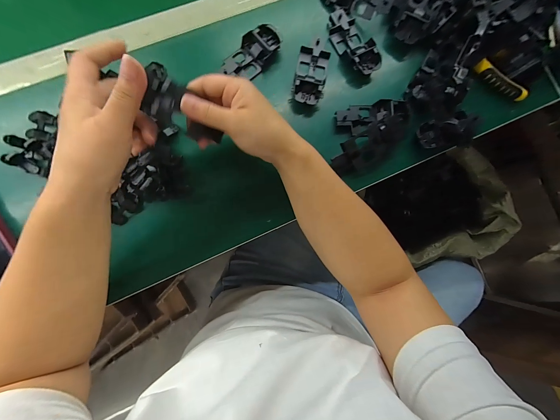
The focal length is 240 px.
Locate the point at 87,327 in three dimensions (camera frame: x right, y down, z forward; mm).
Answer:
(-202, 124, 253)

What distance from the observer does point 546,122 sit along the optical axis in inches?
23.57

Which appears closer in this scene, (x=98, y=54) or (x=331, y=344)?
(x=98, y=54)

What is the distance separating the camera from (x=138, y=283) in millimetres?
296

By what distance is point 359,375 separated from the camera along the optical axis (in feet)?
0.740

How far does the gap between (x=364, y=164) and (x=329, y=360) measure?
0.235 m

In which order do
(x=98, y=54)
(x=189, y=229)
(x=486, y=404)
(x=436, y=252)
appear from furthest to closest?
1. (x=436, y=252)
2. (x=189, y=229)
3. (x=98, y=54)
4. (x=486, y=404)

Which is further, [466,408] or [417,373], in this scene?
[417,373]

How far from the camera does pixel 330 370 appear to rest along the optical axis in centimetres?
23.6

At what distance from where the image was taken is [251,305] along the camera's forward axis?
40.3 centimetres

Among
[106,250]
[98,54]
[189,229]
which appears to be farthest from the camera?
[189,229]

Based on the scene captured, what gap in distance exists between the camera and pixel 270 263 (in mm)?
492

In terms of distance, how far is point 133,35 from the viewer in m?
0.324

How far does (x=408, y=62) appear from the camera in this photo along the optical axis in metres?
0.362

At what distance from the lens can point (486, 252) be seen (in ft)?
1.870

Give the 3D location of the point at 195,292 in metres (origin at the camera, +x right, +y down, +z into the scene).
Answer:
(-0.340, 0.332, 0.967)

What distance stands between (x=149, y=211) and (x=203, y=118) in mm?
155

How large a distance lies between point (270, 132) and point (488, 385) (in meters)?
0.286

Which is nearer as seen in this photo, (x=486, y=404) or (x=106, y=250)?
(x=486, y=404)

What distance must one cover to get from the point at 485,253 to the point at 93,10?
49.10 inches

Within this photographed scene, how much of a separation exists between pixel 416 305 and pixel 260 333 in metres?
0.172

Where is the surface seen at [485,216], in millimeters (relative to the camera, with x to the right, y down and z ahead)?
(499, 15, 585)

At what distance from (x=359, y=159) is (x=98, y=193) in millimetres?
288
